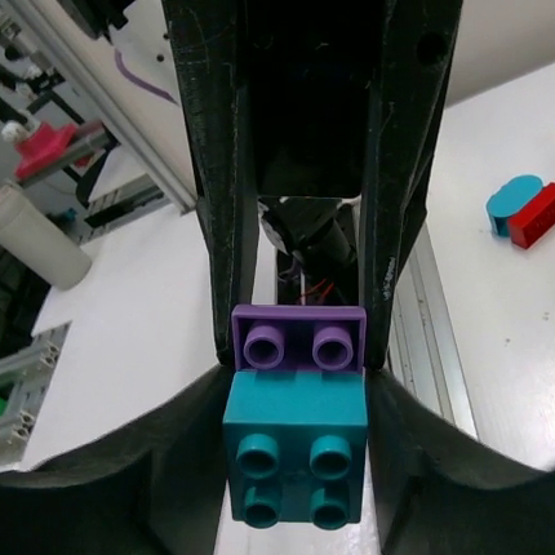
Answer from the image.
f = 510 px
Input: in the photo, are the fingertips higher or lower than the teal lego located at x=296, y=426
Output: higher
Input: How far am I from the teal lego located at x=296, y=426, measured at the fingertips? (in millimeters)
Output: 41 mm
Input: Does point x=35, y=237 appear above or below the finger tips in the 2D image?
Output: above
